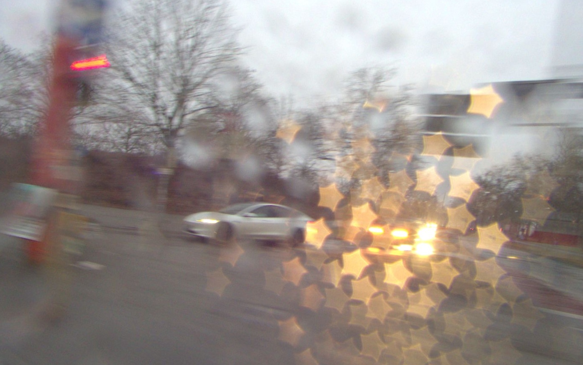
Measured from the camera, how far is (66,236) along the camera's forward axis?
4.67m

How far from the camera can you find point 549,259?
17.2 feet

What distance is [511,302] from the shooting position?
27.6 feet

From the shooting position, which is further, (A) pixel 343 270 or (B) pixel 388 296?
(A) pixel 343 270

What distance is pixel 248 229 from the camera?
13.6 m

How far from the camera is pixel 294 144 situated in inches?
1197

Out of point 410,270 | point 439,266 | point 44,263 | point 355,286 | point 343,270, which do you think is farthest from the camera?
point 439,266

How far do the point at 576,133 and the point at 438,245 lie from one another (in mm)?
7970

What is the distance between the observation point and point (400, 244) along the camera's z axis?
20.3 meters

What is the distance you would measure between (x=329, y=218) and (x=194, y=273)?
141 feet

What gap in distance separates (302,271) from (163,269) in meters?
3.26

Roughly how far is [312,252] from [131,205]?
505 inches

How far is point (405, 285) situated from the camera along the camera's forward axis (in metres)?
9.19

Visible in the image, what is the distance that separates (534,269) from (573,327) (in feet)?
9.10

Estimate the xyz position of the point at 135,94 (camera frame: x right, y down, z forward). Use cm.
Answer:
(-857, -461, 2357)

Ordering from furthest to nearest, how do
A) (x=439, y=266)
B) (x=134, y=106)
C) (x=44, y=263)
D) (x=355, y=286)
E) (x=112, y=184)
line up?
(x=134, y=106)
(x=112, y=184)
(x=439, y=266)
(x=355, y=286)
(x=44, y=263)

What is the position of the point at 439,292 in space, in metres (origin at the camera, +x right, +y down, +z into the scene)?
(3.17, 2.27, 8.72)

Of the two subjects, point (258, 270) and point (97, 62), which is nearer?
point (97, 62)

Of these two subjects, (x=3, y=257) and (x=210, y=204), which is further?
(x=210, y=204)

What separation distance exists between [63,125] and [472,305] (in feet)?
26.3

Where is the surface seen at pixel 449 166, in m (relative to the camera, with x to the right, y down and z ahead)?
(5.03, -0.47, 13.19)

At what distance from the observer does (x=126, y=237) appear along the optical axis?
39.8 feet

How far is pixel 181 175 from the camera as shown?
92.5 ft
